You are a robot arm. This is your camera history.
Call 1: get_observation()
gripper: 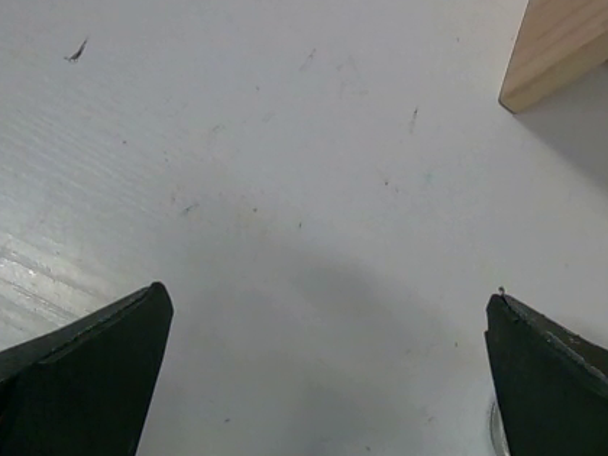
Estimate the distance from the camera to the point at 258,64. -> around 10.7 inches
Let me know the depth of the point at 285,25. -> around 11.2 inches
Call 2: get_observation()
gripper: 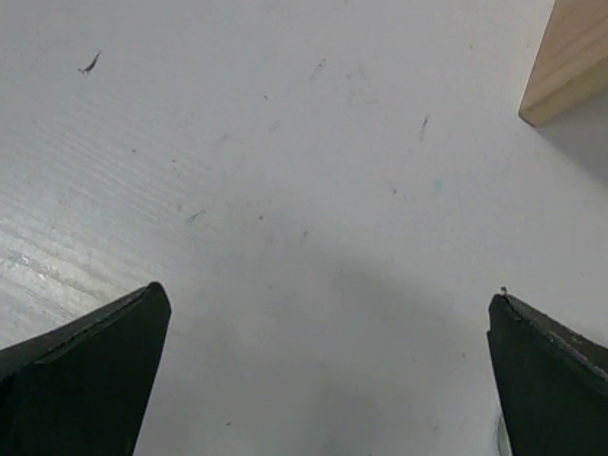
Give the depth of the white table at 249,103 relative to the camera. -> around 10.7 inches
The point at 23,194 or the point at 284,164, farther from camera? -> the point at 284,164
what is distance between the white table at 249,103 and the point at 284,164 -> around 1.3 inches
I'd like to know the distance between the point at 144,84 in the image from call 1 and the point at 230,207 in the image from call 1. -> around 2.5 inches
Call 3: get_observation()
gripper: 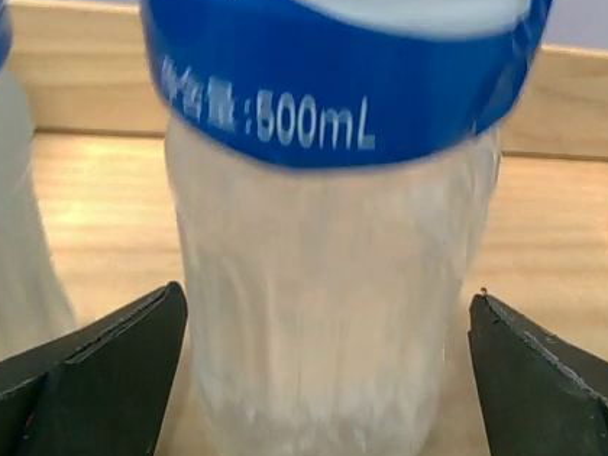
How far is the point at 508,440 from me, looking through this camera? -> around 4.4 inches
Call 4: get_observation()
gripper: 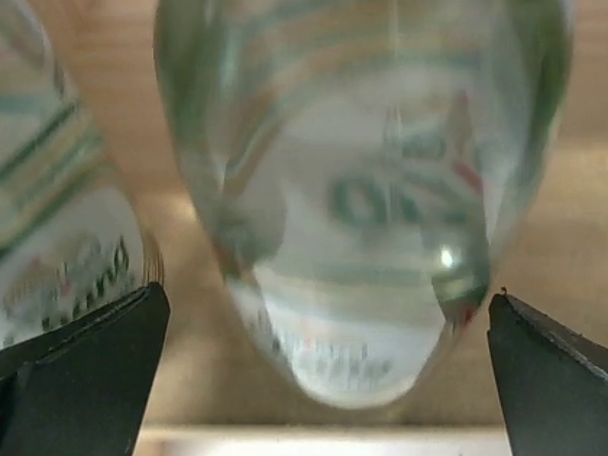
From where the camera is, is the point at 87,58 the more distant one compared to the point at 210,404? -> yep
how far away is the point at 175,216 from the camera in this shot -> around 8.0 inches
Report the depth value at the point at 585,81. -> around 9.0 inches
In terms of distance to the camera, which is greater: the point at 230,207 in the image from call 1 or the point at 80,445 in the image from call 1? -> the point at 230,207 in the image from call 1
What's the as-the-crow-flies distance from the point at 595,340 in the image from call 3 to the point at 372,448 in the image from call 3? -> around 3.8 inches
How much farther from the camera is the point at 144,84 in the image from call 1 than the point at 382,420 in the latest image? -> 3.4 inches
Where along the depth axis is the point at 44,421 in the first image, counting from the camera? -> around 3.7 inches
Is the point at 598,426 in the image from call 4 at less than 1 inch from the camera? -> nope
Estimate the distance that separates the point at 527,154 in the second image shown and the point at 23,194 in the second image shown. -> around 10.3 inches
